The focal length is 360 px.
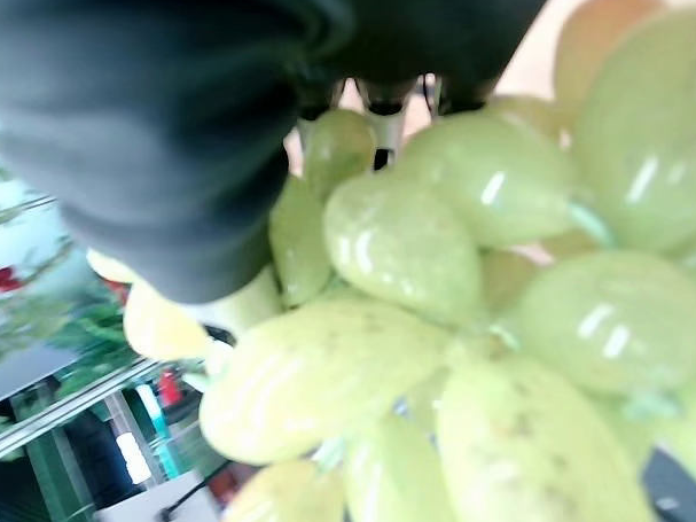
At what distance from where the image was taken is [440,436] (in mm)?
72

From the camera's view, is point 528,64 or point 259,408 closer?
point 259,408

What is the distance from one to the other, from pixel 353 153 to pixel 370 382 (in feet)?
0.22

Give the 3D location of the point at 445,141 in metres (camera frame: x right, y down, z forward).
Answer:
(0.020, -0.025, 0.079)

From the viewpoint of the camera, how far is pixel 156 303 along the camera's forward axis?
0.09 m

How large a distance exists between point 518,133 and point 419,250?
31 millimetres

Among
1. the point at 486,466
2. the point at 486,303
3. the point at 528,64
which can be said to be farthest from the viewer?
the point at 528,64

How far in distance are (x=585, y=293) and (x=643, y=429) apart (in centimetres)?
2.8

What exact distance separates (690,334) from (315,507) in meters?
0.09

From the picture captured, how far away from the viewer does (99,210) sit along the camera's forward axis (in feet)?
0.18

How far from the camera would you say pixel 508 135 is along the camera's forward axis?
7.6cm

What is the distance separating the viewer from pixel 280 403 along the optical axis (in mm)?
68

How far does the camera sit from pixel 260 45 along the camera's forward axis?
0.158ft

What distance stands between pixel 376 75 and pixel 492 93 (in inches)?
1.23

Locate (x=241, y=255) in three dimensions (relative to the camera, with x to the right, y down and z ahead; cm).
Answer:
(-2.0, -0.1, 6.6)

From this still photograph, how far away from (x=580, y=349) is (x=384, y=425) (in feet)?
0.14

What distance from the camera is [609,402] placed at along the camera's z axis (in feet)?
0.23

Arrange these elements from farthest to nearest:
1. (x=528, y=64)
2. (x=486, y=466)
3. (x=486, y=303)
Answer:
(x=528, y=64) → (x=486, y=303) → (x=486, y=466)

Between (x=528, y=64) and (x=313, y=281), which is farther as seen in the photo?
(x=528, y=64)

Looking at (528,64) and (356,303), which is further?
(528,64)

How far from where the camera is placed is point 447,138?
0.08 metres

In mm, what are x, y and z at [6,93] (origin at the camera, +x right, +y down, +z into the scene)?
(-42, -20, 42)

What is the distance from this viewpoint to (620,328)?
0.07 meters
